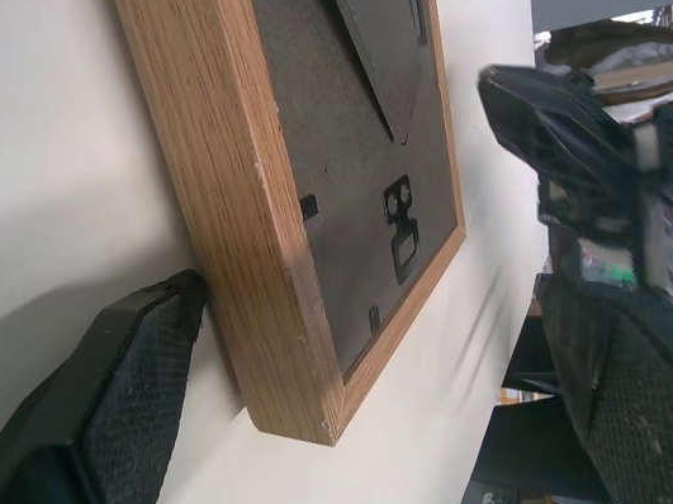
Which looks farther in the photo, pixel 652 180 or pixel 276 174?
pixel 652 180

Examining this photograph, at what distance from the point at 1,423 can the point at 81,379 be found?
2.2 centimetres

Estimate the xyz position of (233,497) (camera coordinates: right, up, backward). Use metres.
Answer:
(-0.023, -0.055, -0.110)

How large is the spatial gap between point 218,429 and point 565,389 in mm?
70

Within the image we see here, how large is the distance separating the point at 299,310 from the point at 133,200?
3.6 centimetres

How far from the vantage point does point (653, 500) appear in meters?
0.066

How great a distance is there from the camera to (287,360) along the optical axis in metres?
0.097

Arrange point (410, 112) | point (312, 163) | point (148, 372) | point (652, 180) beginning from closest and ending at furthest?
point (148, 372)
point (312, 163)
point (410, 112)
point (652, 180)

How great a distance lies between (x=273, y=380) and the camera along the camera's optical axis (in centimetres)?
10.1

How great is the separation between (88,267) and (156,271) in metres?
0.015

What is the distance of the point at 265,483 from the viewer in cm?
12.0

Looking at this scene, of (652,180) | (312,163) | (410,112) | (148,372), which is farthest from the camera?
(652,180)

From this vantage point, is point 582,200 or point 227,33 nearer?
point 227,33

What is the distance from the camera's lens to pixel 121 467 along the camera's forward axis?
63mm

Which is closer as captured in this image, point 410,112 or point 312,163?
point 312,163

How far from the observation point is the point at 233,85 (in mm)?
78

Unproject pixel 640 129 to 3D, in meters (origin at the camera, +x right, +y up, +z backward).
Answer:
(0.114, 0.046, -0.187)

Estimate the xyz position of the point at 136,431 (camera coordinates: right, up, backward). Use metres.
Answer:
(-0.027, -0.024, -0.067)

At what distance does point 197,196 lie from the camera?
90mm

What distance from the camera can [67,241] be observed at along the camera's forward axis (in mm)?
79

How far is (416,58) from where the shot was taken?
139 millimetres

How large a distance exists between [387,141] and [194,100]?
0.200 ft

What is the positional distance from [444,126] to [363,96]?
60 millimetres
